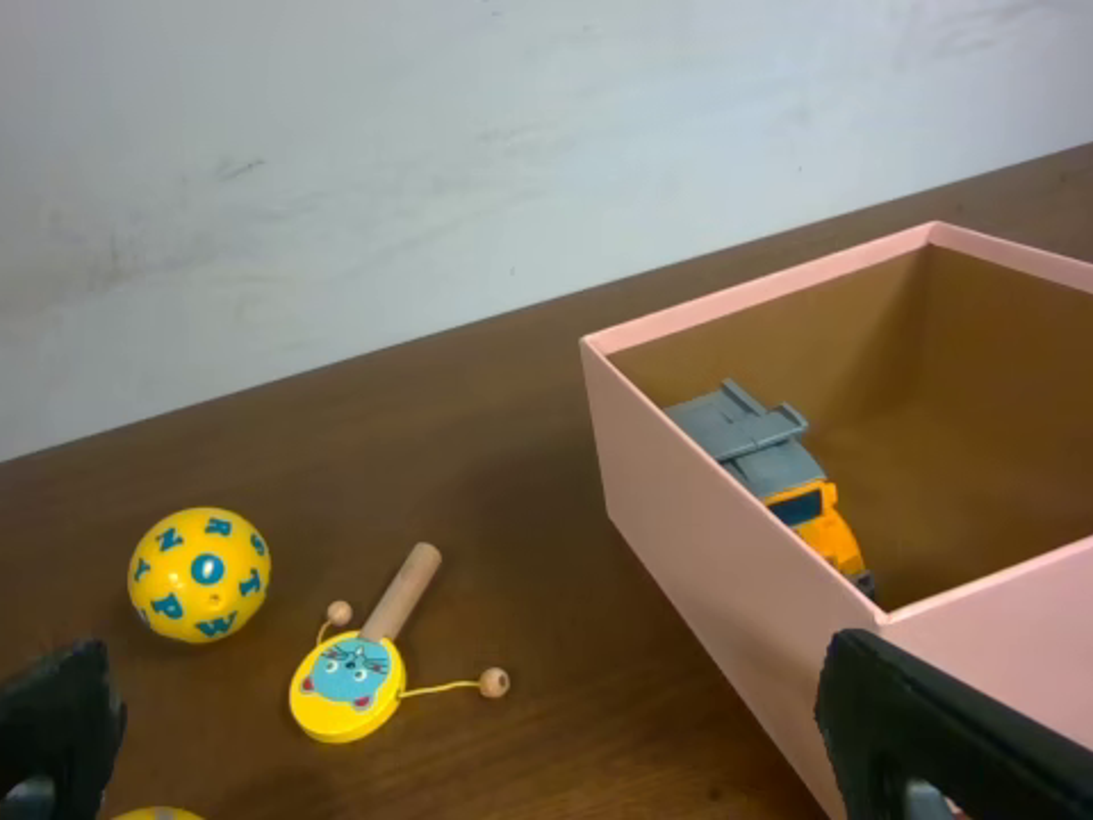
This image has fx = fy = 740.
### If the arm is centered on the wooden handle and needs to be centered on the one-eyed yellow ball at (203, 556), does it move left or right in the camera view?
left

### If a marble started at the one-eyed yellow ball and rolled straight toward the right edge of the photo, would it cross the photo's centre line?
yes

